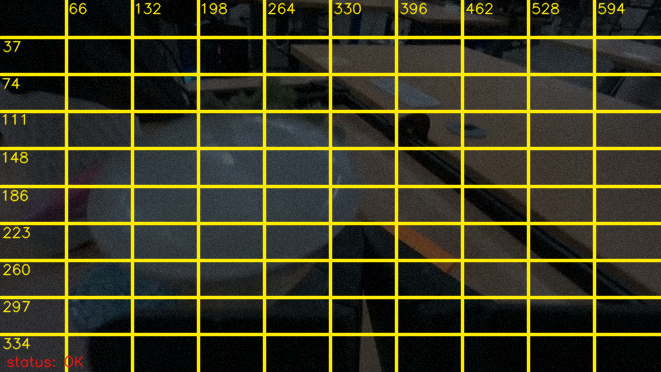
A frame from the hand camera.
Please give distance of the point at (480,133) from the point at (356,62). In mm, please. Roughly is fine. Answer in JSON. {"estimate_mm": 455}
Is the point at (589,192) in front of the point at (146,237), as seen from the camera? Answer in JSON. {"estimate": false}
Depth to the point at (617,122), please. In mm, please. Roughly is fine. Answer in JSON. {"estimate_mm": 740}
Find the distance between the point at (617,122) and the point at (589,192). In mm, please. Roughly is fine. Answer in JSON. {"estimate_mm": 407}
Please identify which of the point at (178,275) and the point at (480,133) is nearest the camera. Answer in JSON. {"estimate": "point at (178,275)"}
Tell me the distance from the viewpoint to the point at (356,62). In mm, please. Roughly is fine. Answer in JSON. {"estimate_mm": 931}
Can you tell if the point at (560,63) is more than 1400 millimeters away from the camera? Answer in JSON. {"estimate": true}
